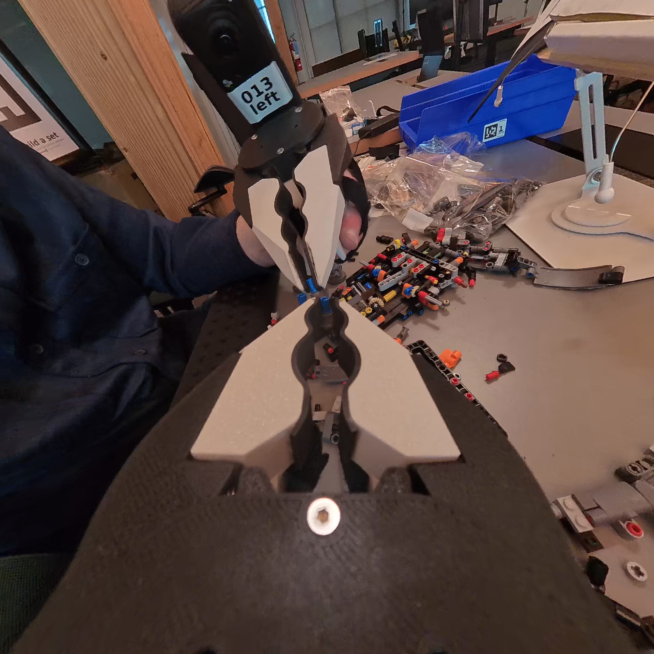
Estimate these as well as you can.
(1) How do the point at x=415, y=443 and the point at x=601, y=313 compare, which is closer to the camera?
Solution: The point at x=415, y=443.
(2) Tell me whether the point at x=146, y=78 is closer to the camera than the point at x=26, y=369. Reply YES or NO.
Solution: NO.
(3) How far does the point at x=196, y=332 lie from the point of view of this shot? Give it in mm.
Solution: 498 mm.
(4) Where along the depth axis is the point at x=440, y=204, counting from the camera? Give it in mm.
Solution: 401 mm.
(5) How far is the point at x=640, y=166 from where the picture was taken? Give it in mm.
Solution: 384 mm.
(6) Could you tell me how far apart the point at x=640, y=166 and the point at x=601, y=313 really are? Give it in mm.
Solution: 319 mm.
